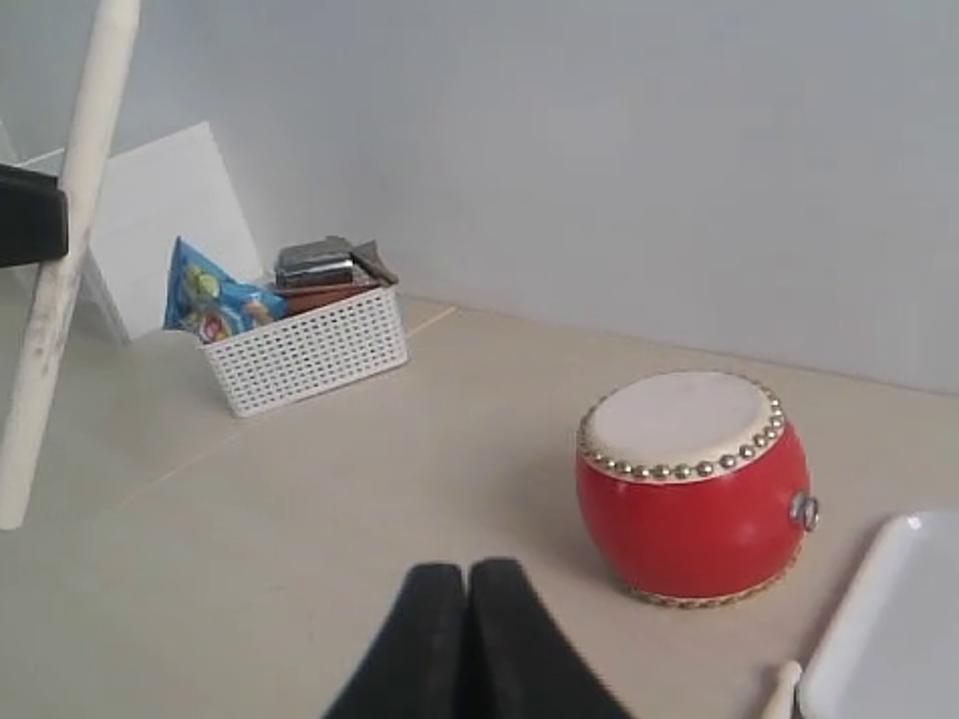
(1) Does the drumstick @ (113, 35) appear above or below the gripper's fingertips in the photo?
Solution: Above.
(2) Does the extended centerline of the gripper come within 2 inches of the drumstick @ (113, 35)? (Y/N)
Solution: N.
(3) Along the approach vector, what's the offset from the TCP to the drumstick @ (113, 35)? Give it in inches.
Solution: 10.4
